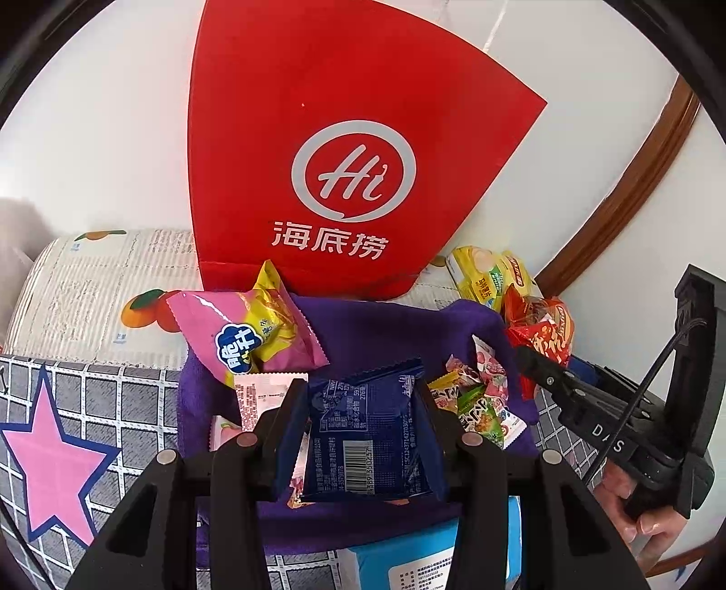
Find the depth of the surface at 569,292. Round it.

Approximately 54cm

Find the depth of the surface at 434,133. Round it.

Approximately 15cm

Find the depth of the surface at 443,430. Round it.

Approximately 8cm

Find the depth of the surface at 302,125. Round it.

Approximately 13cm

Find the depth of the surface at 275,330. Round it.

Approximately 19cm

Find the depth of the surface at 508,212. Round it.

Approximately 39cm

